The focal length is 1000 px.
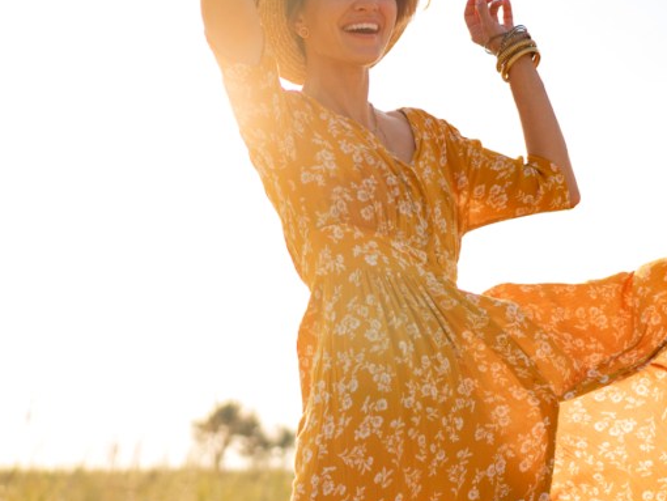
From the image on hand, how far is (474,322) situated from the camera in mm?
2359

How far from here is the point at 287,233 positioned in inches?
102

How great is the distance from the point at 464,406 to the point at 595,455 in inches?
25.9

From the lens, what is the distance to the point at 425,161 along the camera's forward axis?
270 centimetres

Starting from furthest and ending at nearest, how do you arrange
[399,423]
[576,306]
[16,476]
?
1. [16,476]
2. [576,306]
3. [399,423]

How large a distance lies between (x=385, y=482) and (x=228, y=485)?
715 centimetres

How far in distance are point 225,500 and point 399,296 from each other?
21.4 feet

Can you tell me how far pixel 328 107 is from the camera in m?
2.68

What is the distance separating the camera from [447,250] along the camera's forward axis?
2.66 m

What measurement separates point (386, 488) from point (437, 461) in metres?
0.13

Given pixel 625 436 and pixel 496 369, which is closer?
pixel 496 369

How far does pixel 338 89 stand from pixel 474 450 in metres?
1.05

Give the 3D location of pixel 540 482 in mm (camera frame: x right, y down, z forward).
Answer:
(459, 514, 2252)

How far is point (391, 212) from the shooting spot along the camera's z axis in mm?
2499

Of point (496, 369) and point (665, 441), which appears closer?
point (496, 369)

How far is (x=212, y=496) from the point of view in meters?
8.25

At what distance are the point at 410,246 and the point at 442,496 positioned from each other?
62cm

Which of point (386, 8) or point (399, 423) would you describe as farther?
point (386, 8)

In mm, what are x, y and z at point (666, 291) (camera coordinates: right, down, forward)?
(863, 106, 2667)

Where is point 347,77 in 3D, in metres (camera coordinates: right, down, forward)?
(0.04, -0.47, 2.73)

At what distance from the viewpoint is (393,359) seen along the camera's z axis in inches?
89.3

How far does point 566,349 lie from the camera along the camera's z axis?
8.35 feet

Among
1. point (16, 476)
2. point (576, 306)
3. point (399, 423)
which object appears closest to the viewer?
point (399, 423)
